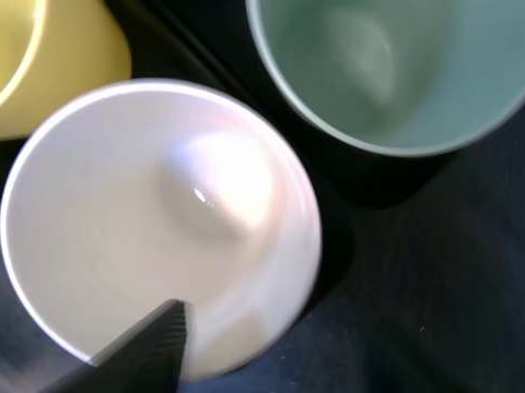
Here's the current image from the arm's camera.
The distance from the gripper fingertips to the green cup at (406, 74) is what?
11.7 cm
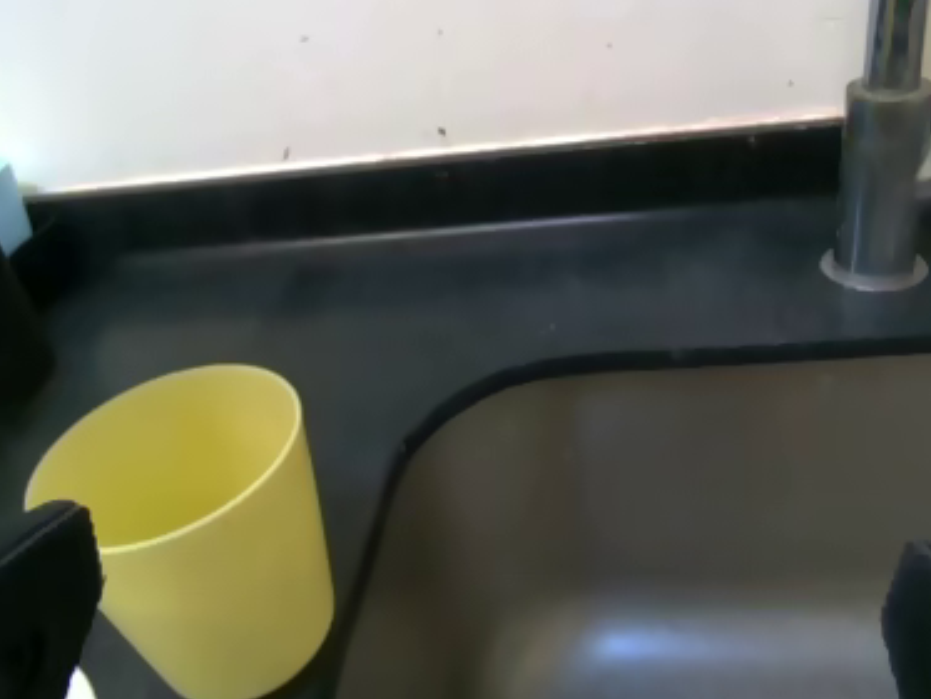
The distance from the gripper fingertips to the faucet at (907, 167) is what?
34.3 cm
